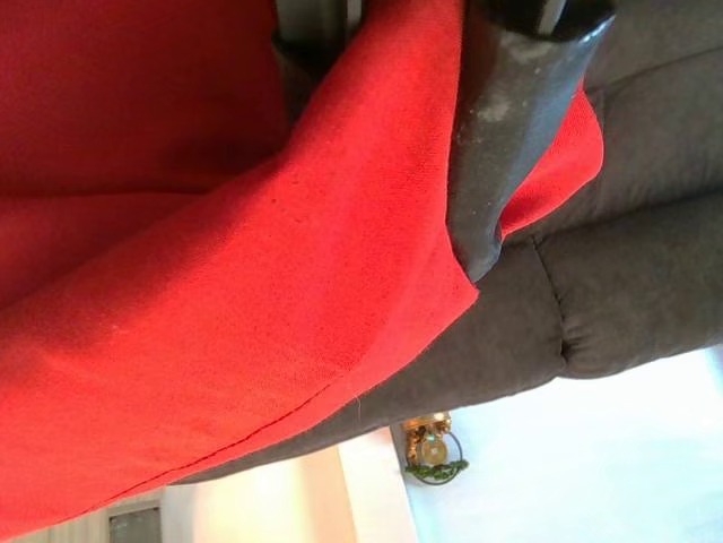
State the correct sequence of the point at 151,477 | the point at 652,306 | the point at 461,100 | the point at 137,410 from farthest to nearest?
the point at 652,306, the point at 151,477, the point at 137,410, the point at 461,100

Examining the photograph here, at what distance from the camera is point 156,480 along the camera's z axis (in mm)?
98

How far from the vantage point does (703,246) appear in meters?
0.60

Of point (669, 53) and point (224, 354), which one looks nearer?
point (224, 354)

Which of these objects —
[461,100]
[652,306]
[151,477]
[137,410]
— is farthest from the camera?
[652,306]

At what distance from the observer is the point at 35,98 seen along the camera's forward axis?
0.272ft

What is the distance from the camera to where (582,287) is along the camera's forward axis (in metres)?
0.62

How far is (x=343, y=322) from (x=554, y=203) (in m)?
0.06

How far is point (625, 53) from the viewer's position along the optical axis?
632 mm

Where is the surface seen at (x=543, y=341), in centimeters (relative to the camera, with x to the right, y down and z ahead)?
(25.2, 9.1, 62.1)

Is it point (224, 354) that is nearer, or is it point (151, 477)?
point (224, 354)

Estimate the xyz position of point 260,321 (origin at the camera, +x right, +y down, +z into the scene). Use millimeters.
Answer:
(-14, 6, 62)

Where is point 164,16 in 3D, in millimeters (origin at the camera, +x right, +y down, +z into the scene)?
(-35, -45, 77)

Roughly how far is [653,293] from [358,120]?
0.68m

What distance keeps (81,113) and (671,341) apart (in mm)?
722

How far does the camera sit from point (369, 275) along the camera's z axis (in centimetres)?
6.0

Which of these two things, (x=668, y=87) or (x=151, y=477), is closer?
(x=151, y=477)

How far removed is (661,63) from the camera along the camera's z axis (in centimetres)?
62.9

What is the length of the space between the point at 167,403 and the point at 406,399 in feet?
1.84

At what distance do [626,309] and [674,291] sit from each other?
0.222 feet

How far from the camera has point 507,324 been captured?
24.07 inches

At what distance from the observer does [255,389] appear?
0.07m

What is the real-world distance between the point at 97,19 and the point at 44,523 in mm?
112
